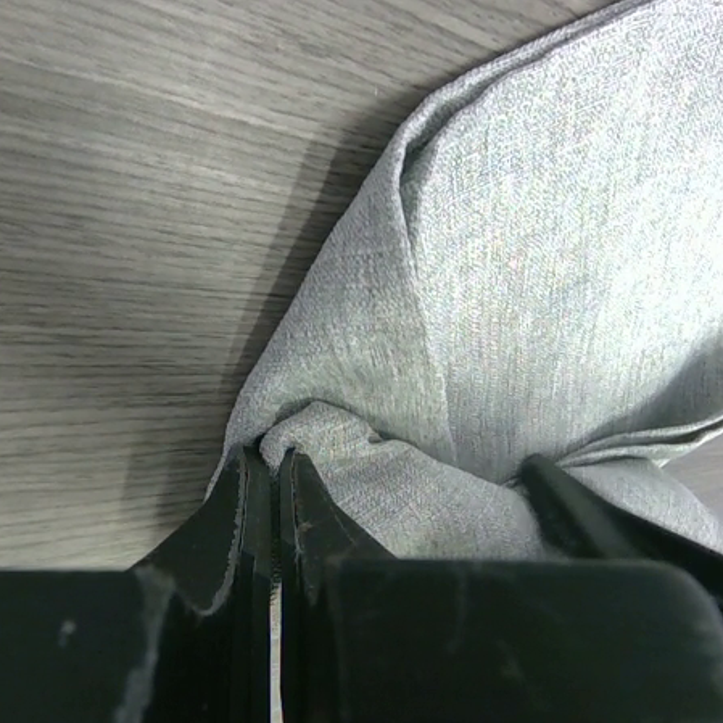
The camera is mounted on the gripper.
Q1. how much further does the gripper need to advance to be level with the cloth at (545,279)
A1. About 53 mm along the axis.

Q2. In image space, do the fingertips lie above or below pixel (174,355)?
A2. The fingertips appear below pixel (174,355) in the camera image.

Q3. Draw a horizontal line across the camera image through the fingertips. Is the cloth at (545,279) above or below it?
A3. The cloth at (545,279) appears above the fingertips in the camera image.

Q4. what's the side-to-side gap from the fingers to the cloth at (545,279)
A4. I'd say 76 mm right.

